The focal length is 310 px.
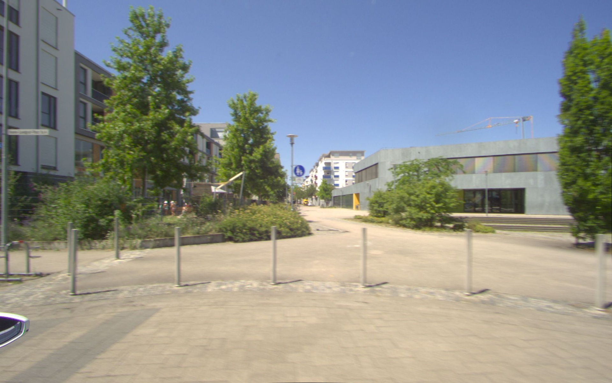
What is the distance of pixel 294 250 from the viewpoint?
28.2ft

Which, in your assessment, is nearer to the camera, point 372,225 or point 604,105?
point 604,105

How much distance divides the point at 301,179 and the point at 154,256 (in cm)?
926

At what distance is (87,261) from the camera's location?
6892 millimetres

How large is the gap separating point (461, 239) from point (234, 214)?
8.68 meters

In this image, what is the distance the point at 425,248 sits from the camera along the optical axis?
9.11m

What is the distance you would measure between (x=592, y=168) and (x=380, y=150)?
3451 centimetres

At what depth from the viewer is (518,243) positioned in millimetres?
10446

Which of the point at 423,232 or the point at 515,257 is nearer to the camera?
the point at 515,257

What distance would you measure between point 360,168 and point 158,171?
43.9 m

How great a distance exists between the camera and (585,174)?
9075 mm

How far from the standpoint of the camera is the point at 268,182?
22.3m

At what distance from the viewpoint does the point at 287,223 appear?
42.5 feet

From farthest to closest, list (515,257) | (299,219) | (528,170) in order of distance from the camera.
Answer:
(528,170) → (299,219) → (515,257)

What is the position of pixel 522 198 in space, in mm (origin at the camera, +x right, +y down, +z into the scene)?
(27824, 147, 40286)

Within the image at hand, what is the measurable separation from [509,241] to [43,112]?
28.4 meters

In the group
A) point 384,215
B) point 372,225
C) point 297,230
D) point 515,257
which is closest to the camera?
point 515,257

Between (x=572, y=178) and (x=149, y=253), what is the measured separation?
12.2 metres

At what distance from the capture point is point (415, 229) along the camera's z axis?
15900 millimetres

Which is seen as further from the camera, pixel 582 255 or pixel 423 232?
pixel 423 232

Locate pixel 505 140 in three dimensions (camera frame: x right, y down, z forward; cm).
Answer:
(2311, -637, 3631)

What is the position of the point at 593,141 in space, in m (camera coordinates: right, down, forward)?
(9.25, -1.71, 10.08)

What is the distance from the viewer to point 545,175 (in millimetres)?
34533
